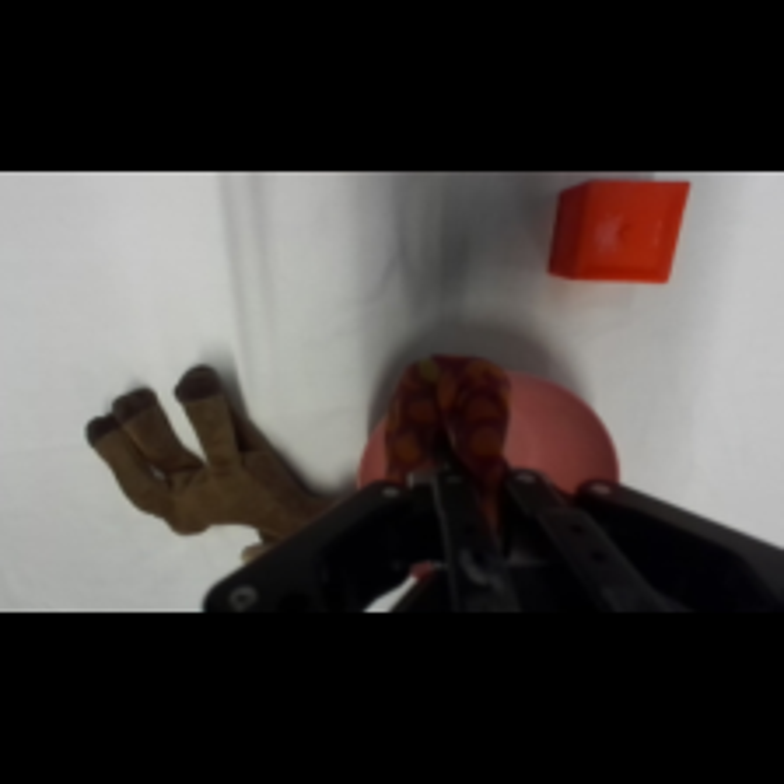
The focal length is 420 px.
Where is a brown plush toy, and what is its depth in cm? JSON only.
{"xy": [239, 481], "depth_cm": 31.5}
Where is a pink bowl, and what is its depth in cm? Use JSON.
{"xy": [554, 435], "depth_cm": 32.1}
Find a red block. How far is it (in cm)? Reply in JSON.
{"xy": [624, 232], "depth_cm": 24.7}
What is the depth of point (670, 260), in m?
0.249
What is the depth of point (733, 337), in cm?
30.9
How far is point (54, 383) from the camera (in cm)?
35.6
